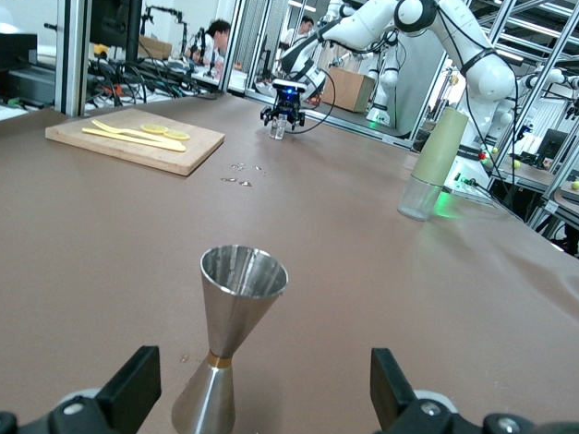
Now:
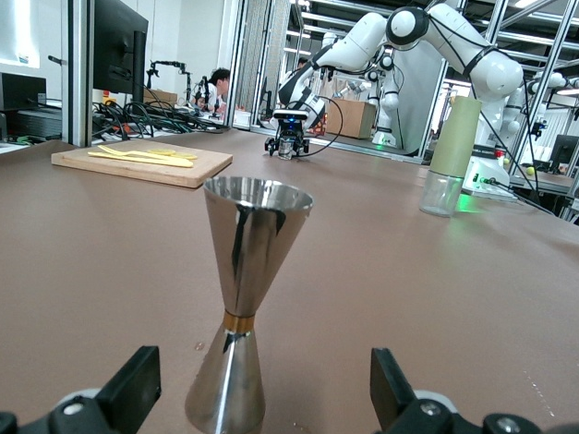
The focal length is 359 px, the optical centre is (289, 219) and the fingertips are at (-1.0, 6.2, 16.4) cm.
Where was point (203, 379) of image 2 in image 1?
[187, 398]
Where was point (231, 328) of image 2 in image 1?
[213, 364]
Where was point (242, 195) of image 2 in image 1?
[230, 270]
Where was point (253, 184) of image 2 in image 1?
[241, 252]
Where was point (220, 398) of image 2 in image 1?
[199, 415]
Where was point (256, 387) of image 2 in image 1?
[229, 407]
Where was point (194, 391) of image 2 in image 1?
[179, 406]
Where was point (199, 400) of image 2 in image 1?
[183, 414]
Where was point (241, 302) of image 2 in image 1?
[222, 348]
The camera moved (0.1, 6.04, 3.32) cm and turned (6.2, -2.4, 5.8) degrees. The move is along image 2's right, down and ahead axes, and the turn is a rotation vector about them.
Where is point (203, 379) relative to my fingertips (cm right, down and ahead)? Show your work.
Same point in image 1: (187, 398)
Lens distortion: small
With the camera's turn undone = (187, 398) rotated by (-6.2, 2.4, -5.8) degrees = (219, 457)
Shift in y = 457 - 379 = 78 px
Pixels from centre = 457 - 219 = 238 px
Depth = (focal length * move down - pixels from centre * move ahead) / shift = (359 * 6.04 - 238 * 3.32) / 78 = (2168.36 - 790.16) / 78 = 1378.2 / 78 = 17.7 cm
Right of the camera = (x - centre x) * depth / focal length = (203 - 289) * 17.7 / 359 = -4.2 cm
Down from the camera = (y - centre y) * depth / focal length = (379 - 219) * 17.7 / 359 = 7.9 cm
From the fingertips = (right, down, depth) - fingertips = (-4.2, 7.9, 17.7) - (-1.0, 6.2, 16.4) = (-3.2, 1.7, 1.3) cm
Between the fingers? maybe
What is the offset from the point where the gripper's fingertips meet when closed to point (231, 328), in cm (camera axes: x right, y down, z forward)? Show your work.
Same point in image 1: (213, 364)
Lens distortion: small
With the camera's turn undone = (213, 364) rotated by (-6.2, 2.4, -5.8) degrees = (243, 417)
Shift in y = 417 - 328 = 89 px
Pixels from centre = 417 - 219 = 198 px
Depth = (focal length * move down - pixels from centre * move ahead) / shift = (359 * 6.04 - 198 * 3.32) / 89 = (2168.36 - 657.36) / 89 = 1511 / 89 = 17.0 cm
Right of the camera = (x - centre x) * depth / focal length = (231 - 289) * 17.0 / 359 = -2.7 cm
Down from the camera = (y - centre y) * depth / focal length = (328 - 219) * 17.0 / 359 = 5.2 cm
From the fingertips = (right, down, depth) - fingertips = (-2.7, 5.2, 17.0) - (-1.0, 6.2, 16.4) = (-1.7, -1.0, 0.6) cm
Between the fingers? maybe
